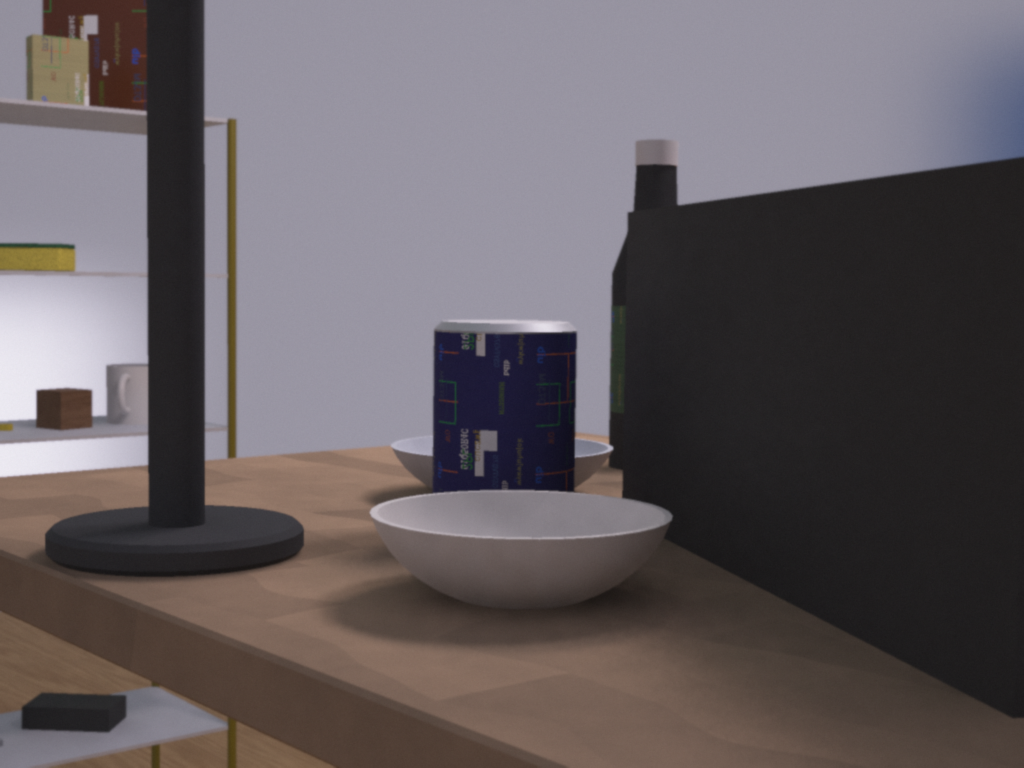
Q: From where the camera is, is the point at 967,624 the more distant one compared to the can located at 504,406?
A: no
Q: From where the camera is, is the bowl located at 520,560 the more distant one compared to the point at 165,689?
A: no
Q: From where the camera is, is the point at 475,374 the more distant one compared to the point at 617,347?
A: no
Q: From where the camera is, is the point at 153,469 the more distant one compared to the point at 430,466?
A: no
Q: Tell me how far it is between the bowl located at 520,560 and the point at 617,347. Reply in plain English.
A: Taking depth into account, the bowl located at 520,560 and the point at 617,347 are 480 mm apart.
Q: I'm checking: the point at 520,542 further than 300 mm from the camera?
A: yes
